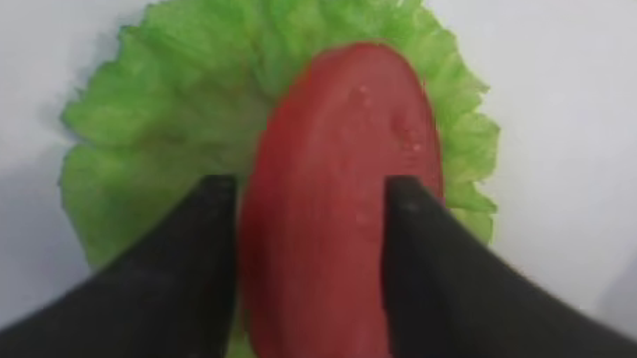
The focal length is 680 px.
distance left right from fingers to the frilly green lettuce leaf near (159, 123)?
It's 41 millimetres left.

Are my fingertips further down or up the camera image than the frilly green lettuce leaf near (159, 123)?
The fingertips are further down in the camera image.

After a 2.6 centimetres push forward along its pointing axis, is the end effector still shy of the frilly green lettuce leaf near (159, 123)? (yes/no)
yes

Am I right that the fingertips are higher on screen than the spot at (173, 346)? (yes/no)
Yes.

